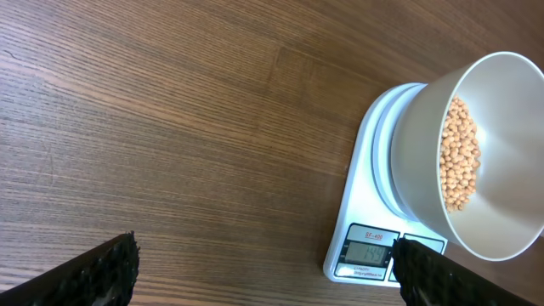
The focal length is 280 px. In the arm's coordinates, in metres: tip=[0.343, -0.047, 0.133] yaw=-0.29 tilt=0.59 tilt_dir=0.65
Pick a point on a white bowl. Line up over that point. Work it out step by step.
White bowl: pixel (497, 226)
Spot straight below the gripper: (208, 195)
Gap right in the image ≈ 0.251 m
Gap up in the image ≈ -0.030 m
Image right, in the arm's axes = (cos(yaw), sin(yaw)) = (cos(-0.29), sin(-0.29)) = (0.958, -0.286)
Image up, in the arm's axes = (-sin(yaw), cos(yaw)) = (0.286, 0.958)
Move = gap right × image right + gap up × image up = 0.251 × (0.958, -0.286) + (-0.030) × (0.286, 0.958) = (0.232, -0.101) m
Target = tip + move = (0.343, -0.047) + (0.232, -0.101) = (0.575, -0.148) m
Length of the move = √(0.232² + (-0.101)²) = 0.253 m
Lined up already (within 0.02 m)? 0.253 ≥ 0.02, so no
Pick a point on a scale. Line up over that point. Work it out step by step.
Scale: pixel (376, 220)
Spot straight below the gripper: (208, 195)
Gap right in the image ≈ 0.160 m
Gap up in the image ≈ -0.029 m
Image right, in the arm's axes = (cos(yaw), sin(yaw)) = (cos(-0.29), sin(-0.29)) = (0.958, -0.286)
Image up, in the arm's axes = (-sin(yaw), cos(yaw)) = (0.286, 0.958)
Move = gap right × image right + gap up × image up = 0.160 × (0.958, -0.286) + (-0.029) × (0.286, 0.958) = (0.145, -0.074) m
Target = tip + move = (0.343, -0.047) + (0.145, -0.074) = (0.488, -0.121) m
Length of the move = √(0.145² + (-0.074)²) = 0.163 m
Lined up already (within 0.02 m)? 0.163 ≥ 0.02, so no
